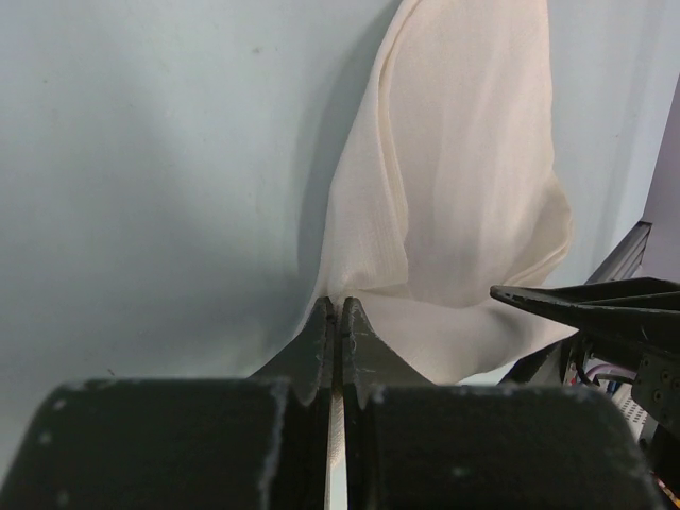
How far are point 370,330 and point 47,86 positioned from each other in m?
0.091

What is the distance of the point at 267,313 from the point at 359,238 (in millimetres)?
43

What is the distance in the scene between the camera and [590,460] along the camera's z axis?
3.0 centimetres

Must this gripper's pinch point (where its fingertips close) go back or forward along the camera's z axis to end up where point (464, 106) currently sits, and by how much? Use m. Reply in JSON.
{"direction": "forward", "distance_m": 0.044}

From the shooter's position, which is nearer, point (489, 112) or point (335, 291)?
point (335, 291)

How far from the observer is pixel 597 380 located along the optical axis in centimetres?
50.9

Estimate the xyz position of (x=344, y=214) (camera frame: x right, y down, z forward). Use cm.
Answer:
(0.0, -1.6, 14.9)

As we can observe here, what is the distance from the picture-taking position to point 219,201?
11.8cm

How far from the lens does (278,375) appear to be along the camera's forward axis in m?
0.081

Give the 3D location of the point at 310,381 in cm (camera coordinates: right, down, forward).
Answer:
(-0.6, 2.3, 7.7)

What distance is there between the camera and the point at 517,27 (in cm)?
20.9

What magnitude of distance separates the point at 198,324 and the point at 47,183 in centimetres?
5.5

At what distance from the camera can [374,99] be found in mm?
144

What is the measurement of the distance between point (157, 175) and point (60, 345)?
4.7 cm

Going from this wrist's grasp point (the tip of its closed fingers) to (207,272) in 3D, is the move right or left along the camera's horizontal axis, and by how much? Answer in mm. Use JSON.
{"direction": "left", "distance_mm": 38}

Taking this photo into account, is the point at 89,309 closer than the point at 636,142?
Yes

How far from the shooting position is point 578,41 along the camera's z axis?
10.92 inches

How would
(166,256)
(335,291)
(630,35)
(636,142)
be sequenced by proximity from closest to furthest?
(166,256) < (335,291) < (630,35) < (636,142)

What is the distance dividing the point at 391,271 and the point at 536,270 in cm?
16.0

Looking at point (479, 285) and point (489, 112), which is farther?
point (479, 285)

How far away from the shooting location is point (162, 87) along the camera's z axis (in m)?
0.099

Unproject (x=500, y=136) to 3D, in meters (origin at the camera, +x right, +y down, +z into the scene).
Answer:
(0.085, -0.066, 0.223)

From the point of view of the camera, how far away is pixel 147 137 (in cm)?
10.0

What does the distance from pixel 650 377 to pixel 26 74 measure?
262 millimetres

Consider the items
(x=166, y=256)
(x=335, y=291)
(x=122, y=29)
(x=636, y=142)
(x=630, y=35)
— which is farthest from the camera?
(x=636, y=142)

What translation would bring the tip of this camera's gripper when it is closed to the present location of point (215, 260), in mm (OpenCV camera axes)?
(-36, -17, -27)

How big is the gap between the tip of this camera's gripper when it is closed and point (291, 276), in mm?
20
